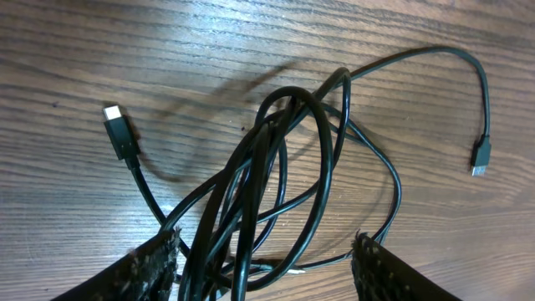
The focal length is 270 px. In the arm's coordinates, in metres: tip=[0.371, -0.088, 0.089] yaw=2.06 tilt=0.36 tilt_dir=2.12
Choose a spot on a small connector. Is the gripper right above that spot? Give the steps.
Small connector: at (480, 160)
Where the gripper would land: (214, 142)
Error right in the picture ≈ 0.274 m
Error up in the picture ≈ -0.056 m
Picture right, in the arm's axes = (cos(yaw), sin(yaw)) = (cos(2.06), sin(2.06)) = (-0.470, 0.883)
Picture up, in the arm's axes = (-sin(yaw), cos(yaw)) = (-0.883, -0.470)
Move = error right * picture right + error up * picture up = 0.274 * (-0.470, 0.883) + (-0.056) * (-0.883, -0.470) = (-0.079, 0.268) m
Target = tip + move = (0.371, -0.088) + (-0.079, 0.268) = (0.292, 0.180) m
Distance to move = sqrt((-0.079)^2 + 0.268^2) = 0.279 m
Lined up (within 0.02 m)? 0.279 >= 0.02, so no
